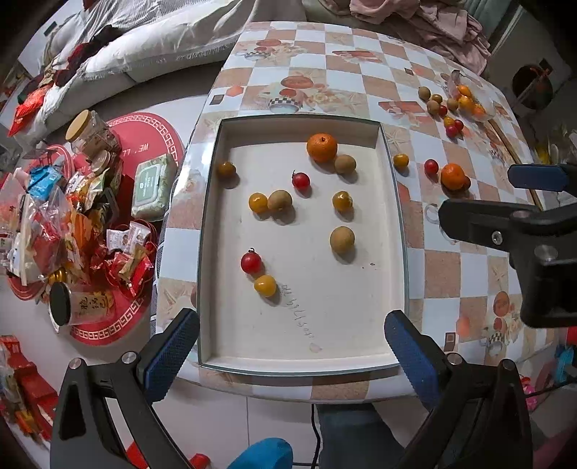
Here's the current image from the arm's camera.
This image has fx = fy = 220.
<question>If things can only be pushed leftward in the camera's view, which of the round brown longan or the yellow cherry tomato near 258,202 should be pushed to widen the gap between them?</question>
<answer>the yellow cherry tomato</answer>
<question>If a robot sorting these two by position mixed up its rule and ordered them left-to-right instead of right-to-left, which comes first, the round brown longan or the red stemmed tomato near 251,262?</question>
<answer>the red stemmed tomato</answer>
